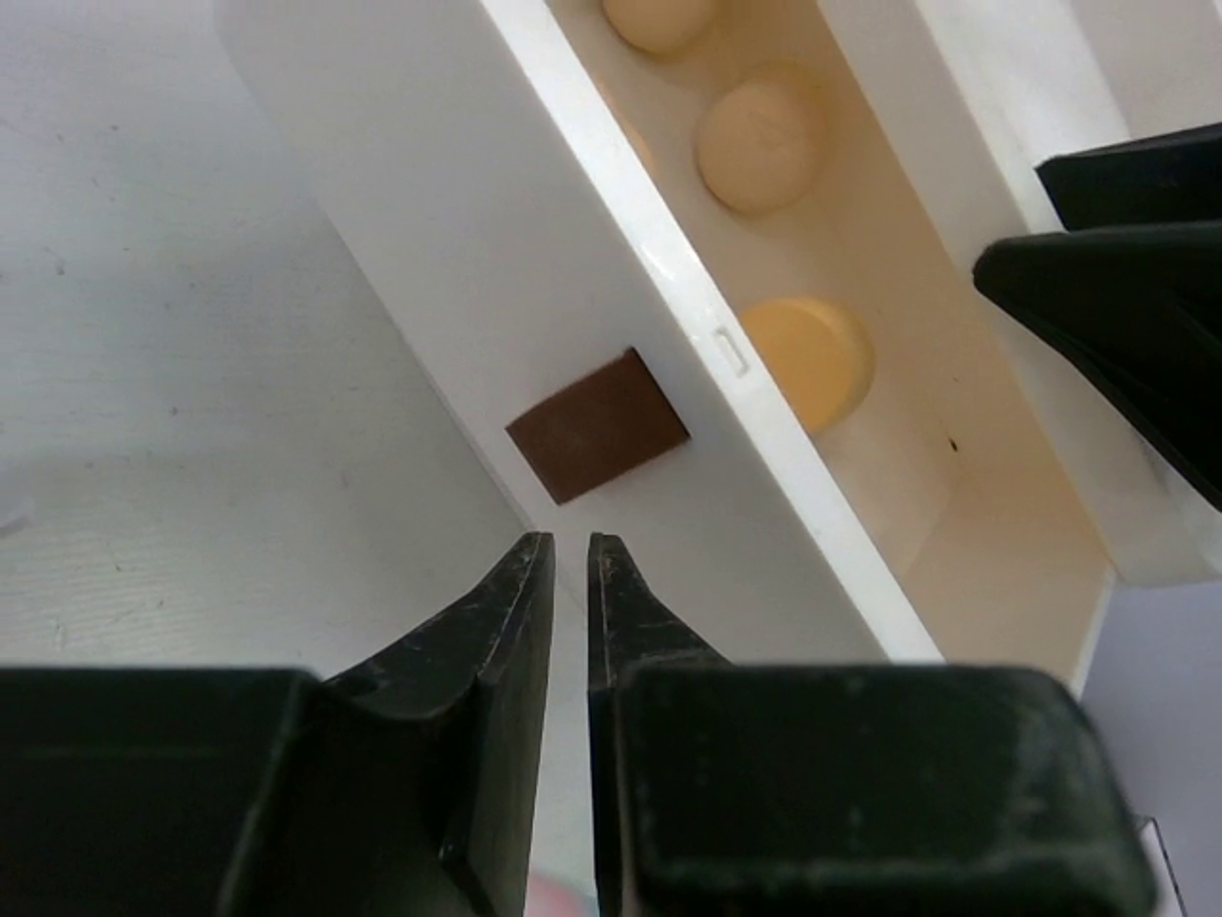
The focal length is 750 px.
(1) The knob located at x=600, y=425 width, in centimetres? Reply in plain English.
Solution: Measured across, the knob located at x=600, y=425 comes to 2.0 centimetres.
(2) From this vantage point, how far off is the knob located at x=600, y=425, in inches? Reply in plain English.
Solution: Relative to the camera, the knob located at x=600, y=425 sits at a depth of 5.7 inches.
